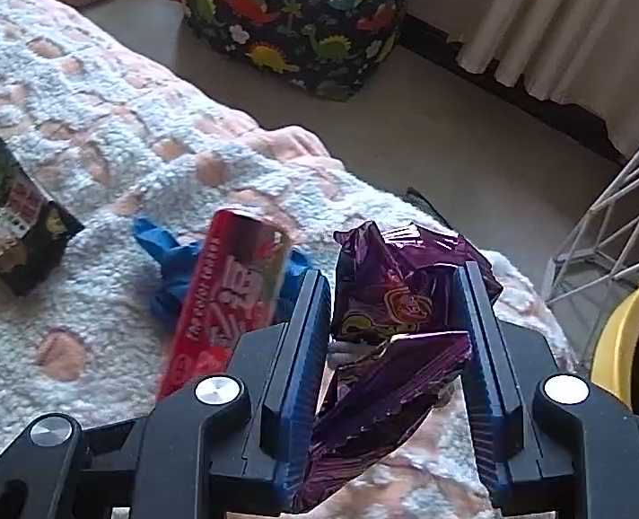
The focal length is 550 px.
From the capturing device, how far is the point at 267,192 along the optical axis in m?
0.29

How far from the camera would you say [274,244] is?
208 mm

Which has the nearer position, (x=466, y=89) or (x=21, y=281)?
(x=21, y=281)

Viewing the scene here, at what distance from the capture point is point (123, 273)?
0.24m

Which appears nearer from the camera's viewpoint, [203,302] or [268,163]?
[203,302]

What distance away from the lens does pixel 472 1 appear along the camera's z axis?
120.2 cm

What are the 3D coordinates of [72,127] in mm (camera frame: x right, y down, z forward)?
(-132, -64, 266)

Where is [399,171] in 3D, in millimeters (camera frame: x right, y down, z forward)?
(166, -182, 1126)

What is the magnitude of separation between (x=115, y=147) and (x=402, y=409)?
0.22 m

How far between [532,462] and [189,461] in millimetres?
46

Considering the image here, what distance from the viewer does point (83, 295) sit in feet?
0.75

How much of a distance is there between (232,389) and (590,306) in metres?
1.08

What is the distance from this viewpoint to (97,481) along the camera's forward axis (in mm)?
73

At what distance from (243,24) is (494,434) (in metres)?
1.13

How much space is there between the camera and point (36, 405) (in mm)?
196

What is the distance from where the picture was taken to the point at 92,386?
0.21 meters

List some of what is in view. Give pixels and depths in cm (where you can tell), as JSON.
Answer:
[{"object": "crumpled blue glove", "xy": [164, 264], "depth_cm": 22.4}, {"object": "red carton", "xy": [214, 304], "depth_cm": 19.6}, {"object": "crumpled purple foil wrapper", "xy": [389, 324]}, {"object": "dark green packet", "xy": [7, 219], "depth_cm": 22.0}]

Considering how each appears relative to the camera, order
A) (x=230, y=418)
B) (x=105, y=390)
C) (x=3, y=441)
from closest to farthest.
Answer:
(x=230, y=418)
(x=3, y=441)
(x=105, y=390)
